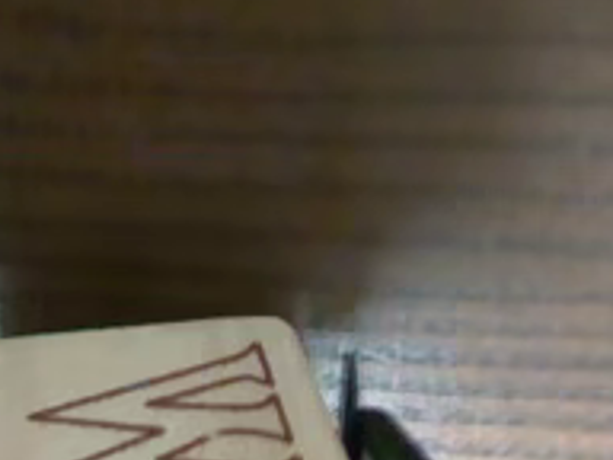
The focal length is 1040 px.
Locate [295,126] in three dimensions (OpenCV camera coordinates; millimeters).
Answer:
(-1, -10, 104)

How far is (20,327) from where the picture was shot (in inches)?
4.25

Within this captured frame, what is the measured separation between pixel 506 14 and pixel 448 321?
3.3 cm

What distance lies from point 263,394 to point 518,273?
3.3 centimetres

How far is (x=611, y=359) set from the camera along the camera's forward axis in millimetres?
120

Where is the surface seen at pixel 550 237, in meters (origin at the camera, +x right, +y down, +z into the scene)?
(0.025, 0.001, 0.113)

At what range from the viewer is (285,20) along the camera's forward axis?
0.10m

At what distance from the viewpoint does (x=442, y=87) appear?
0.344ft

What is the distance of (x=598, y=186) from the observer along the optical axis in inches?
4.41

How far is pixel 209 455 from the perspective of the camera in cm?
8.8

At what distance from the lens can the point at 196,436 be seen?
0.09 m

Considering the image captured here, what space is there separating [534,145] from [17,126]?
0.05 meters

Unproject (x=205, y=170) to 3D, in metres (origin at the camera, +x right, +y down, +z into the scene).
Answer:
(-0.010, -0.006, 0.104)

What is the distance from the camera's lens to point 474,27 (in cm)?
10.3

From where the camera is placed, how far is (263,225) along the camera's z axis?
4.24 inches
